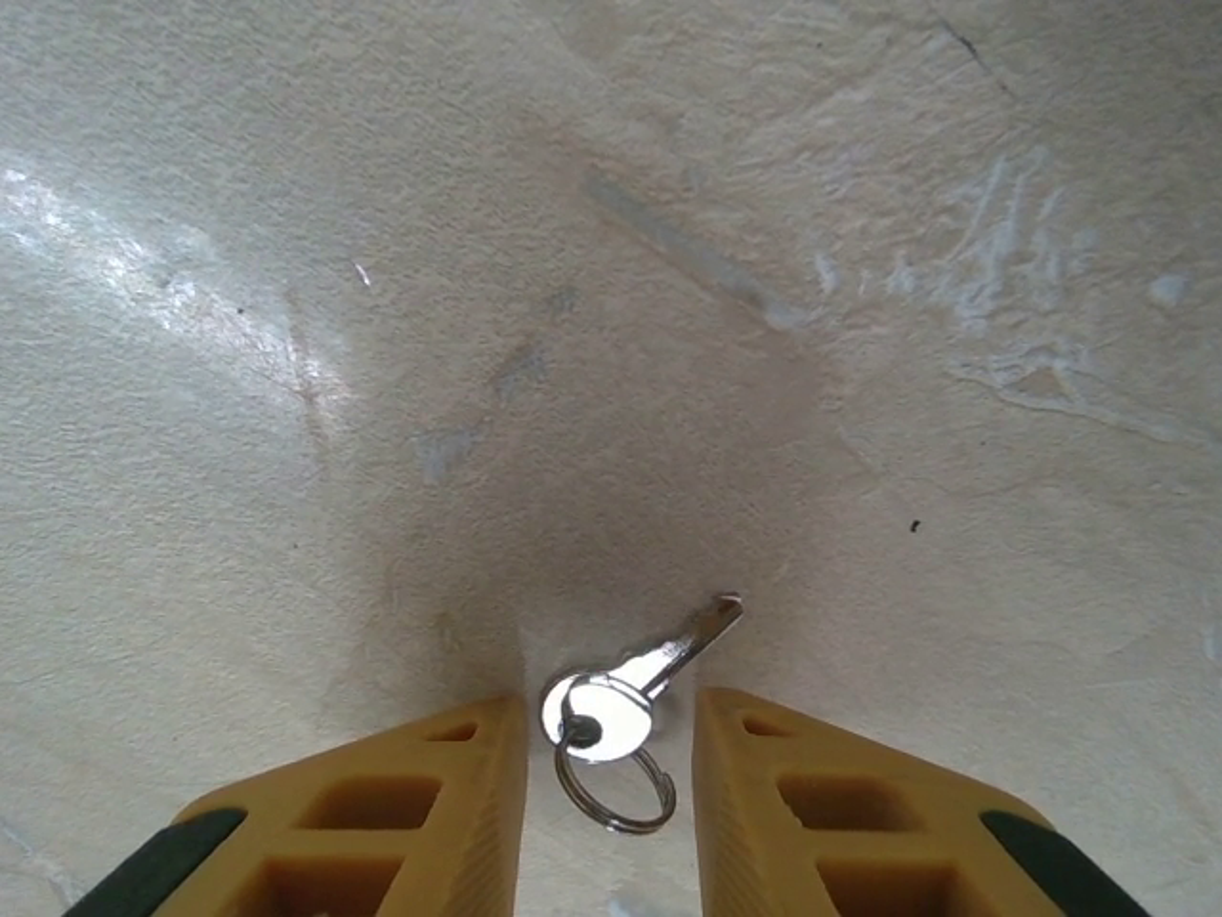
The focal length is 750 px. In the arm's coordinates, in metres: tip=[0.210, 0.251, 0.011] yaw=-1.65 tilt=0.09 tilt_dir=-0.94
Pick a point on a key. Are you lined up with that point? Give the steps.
Key: pixel (604, 702)
Where the gripper would land: (611, 722)
Offset right in the image ~ -0.001 m
Offset up in the image ~ 0.003 m
Image right, in the arm's axes = (cos(yaw), sin(yaw)) = (cos(-1.65), sin(-1.65)) = (-0.079, -0.997)
Image up, in the arm's axes = (-sin(yaw), cos(yaw)) = (0.997, -0.079)
Move = offset right * image right + offset up * image up = -0.001 * (-0.079, -0.997) + 0.003 * (0.997, -0.079) = (0.003, 0.001) m
Goal = tip + move = (0.210, 0.251) + (0.003, 0.001) = (0.213, 0.252) m
Distance to move = sqrt(0.003**2 + 0.001**2) = 0.003 m
Lined up (within 0.02 m)? 0.003 < 0.02, so yes
